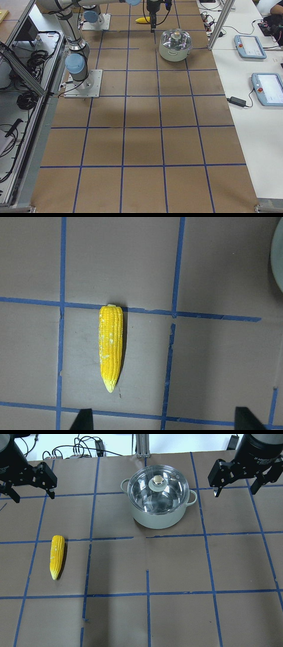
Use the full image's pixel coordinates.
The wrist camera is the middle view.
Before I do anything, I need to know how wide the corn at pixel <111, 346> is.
around 49 mm

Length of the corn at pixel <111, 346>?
around 192 mm

